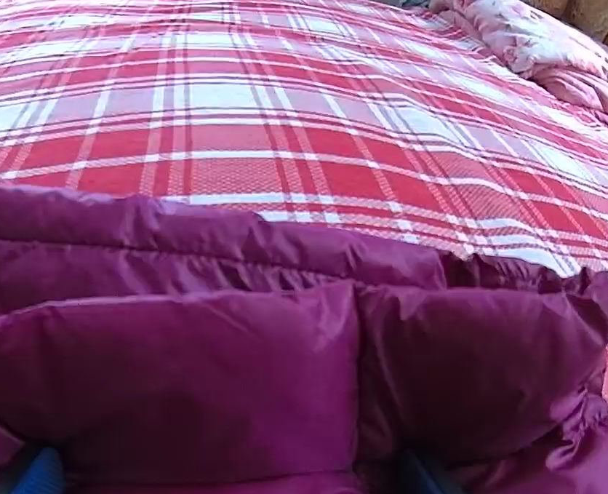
Q1. Is point (524, 216) more in the foreground than the jacket at (167, 356)?
[A] No
[B] Yes
A1. [A]

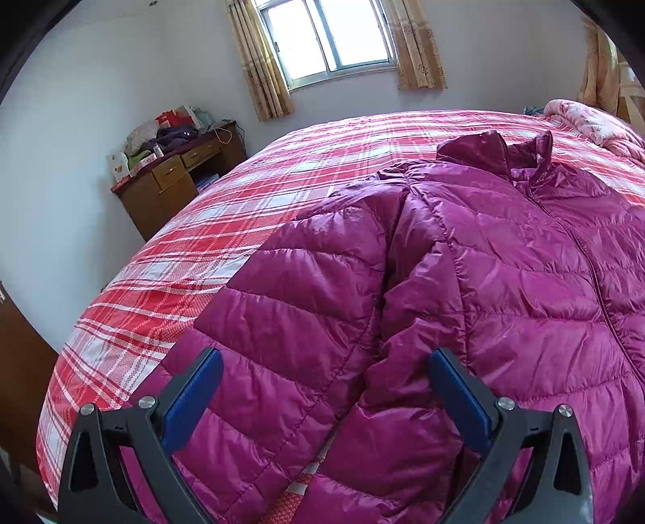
Q2. Is the red plaid bed at (250, 201) more in the foreground than the magenta quilted puffer jacket at (503, 282)?
[A] No
[B] Yes
A2. [A]

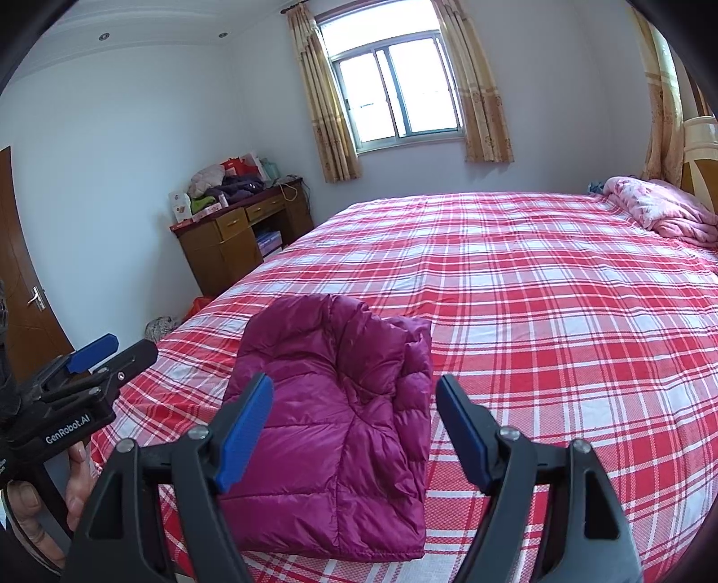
Q3. Is point (514, 98) more in the foreground than point (307, 247)?
[A] Yes
[B] No
A3. [B]

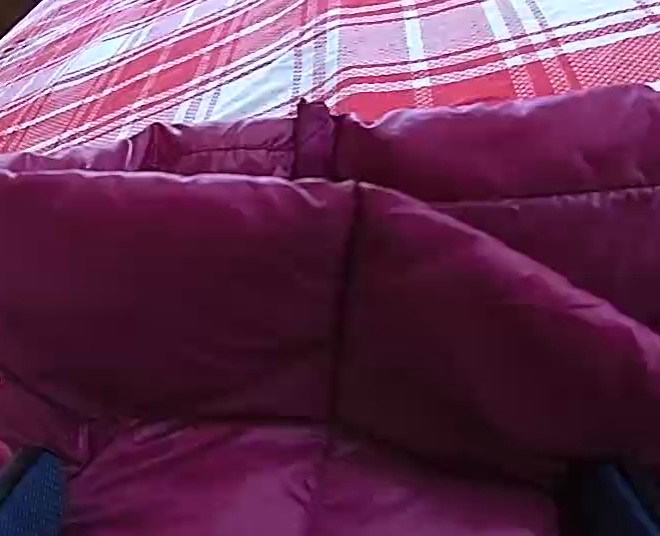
Q4. Is point (239, 421) more in the foreground than point (439, 66)?
[A] No
[B] Yes
A4. [B]

